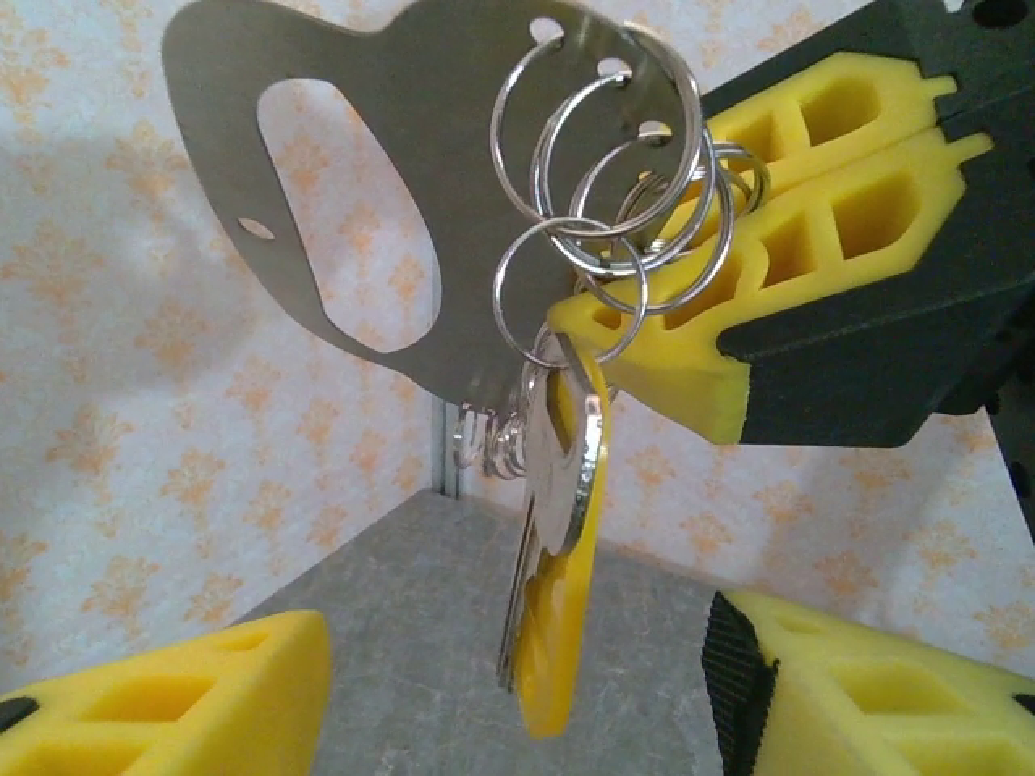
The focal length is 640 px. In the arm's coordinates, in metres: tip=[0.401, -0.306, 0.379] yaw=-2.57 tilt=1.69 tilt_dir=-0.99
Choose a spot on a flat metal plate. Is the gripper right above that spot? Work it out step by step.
Flat metal plate: pixel (211, 130)
Where the gripper would land: (517, 624)
Offset right in the picture ≈ -0.054 m
Offset up in the picture ≈ 0.033 m
Picture right, in the arm's axes = (cos(yaw), sin(yaw)) = (cos(-2.57), sin(-2.57)) = (-0.841, -0.541)
Picture up, in the arm's axes = (-sin(yaw), cos(yaw)) = (0.541, -0.841)
Move = offset right × picture right + offset up × picture up = -0.054 × (-0.841, -0.541) + 0.033 × (0.541, -0.841) = (0.063, 0.001) m
New position = tip + move = (0.401, -0.306) + (0.063, 0.001) = (0.464, -0.305) m
Distance to move = √(0.063² + 0.001²) = 0.063 m
Lined up (within 0.02 m)? 0.063 ≥ 0.02, so no
